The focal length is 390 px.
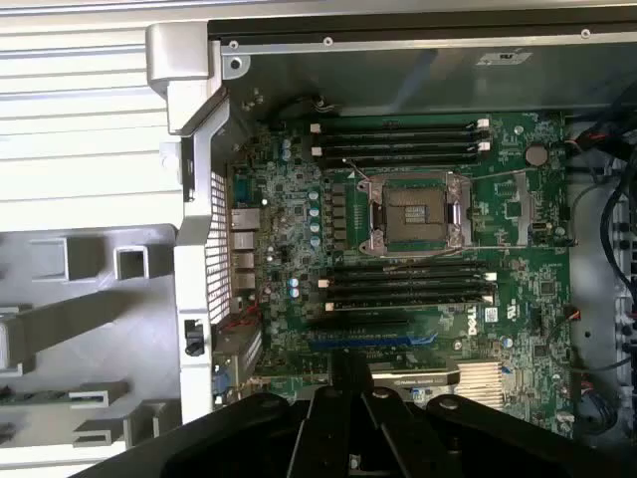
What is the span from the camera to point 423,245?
359mm

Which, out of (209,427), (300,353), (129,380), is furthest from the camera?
(129,380)

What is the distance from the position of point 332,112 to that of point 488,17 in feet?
0.536

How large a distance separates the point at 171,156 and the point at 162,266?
16.2 cm

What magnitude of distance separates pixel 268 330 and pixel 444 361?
0.514 feet

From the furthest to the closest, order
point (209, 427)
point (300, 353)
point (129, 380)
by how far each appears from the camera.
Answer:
point (129, 380)
point (300, 353)
point (209, 427)

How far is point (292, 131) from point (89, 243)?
0.700 feet

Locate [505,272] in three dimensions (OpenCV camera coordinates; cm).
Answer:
(17.4, 2.7, 36.3)

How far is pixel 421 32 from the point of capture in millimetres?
208

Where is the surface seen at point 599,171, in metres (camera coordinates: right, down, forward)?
(0.274, -0.070, 0.377)

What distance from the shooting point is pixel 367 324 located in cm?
35.8

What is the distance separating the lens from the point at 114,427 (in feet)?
1.155

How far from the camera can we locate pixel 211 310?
25.1 cm

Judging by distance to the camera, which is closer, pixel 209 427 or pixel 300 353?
pixel 209 427

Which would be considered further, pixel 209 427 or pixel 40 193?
pixel 40 193

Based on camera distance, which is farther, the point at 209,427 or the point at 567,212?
the point at 567,212

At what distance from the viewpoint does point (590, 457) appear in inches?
3.14

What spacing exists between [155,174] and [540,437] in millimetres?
365

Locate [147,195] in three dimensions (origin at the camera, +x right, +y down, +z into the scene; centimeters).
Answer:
(-16.1, -4.5, 37.0)

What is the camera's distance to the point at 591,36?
0.686 feet

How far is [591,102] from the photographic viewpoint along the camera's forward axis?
33.9cm

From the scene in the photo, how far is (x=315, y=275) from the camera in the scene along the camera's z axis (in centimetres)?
36.2

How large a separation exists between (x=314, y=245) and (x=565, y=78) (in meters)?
0.233
